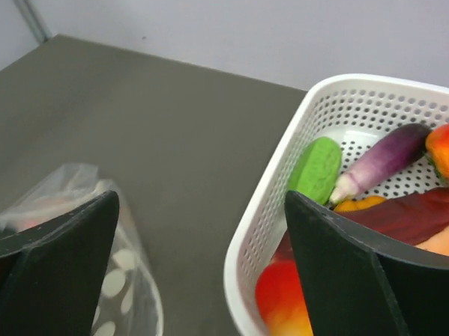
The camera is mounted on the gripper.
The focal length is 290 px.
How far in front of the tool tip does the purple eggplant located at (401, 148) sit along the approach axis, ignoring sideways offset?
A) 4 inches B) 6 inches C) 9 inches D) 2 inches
B) 6 inches

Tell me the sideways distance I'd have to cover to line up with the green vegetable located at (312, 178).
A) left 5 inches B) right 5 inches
B) right 5 inches

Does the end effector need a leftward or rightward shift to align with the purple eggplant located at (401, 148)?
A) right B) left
A) right

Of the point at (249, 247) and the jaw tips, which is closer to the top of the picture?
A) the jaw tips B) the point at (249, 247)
A) the jaw tips

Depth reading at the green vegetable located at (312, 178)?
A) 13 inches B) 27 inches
A) 13 inches

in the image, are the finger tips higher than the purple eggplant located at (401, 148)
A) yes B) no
B) no

